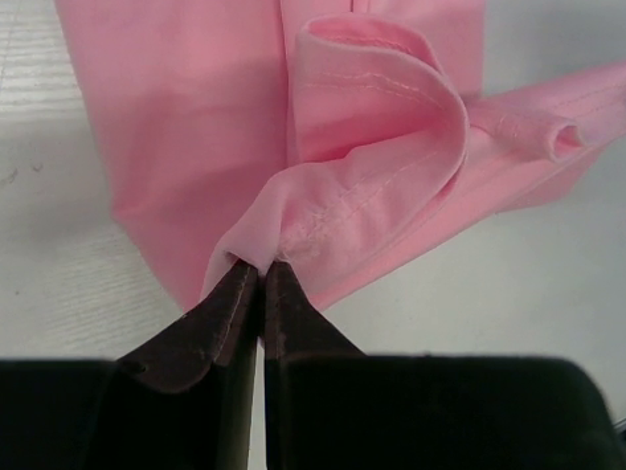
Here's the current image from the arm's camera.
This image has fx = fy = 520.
> Is the point at x=150, y=109 less than 180 millimetres away from where the picture was taken?
no
> If I'm looking through this camera, how far away is the point at x=62, y=192?
around 220 millimetres
> Of the point at x=359, y=85 and the point at x=622, y=405, which sits deeper in the scene?
the point at x=622, y=405
> Give me the range from the camera to the point at x=625, y=176.
around 414 millimetres
> How far does the point at x=339, y=336 lie from the point of view of this shot?
around 90 millimetres
